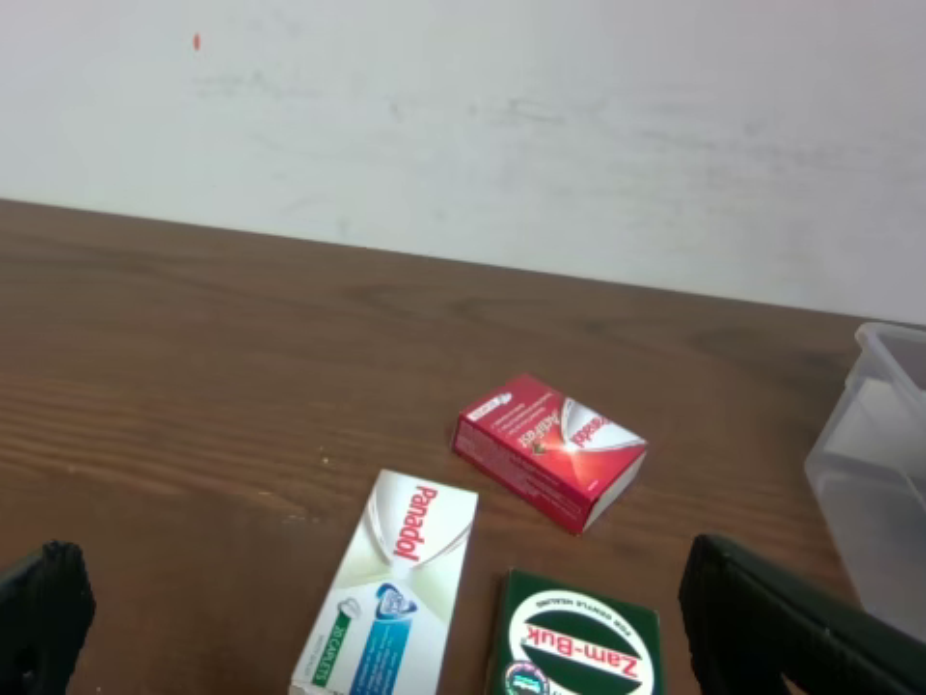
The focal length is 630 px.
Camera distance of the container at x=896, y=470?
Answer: That's 11.8 inches.
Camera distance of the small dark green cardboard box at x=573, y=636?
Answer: That's 9.8 inches.
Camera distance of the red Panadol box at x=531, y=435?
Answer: That's 13.6 inches.
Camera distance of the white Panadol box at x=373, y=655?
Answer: That's 9.1 inches.
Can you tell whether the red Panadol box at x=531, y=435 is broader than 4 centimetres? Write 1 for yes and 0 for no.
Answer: 1
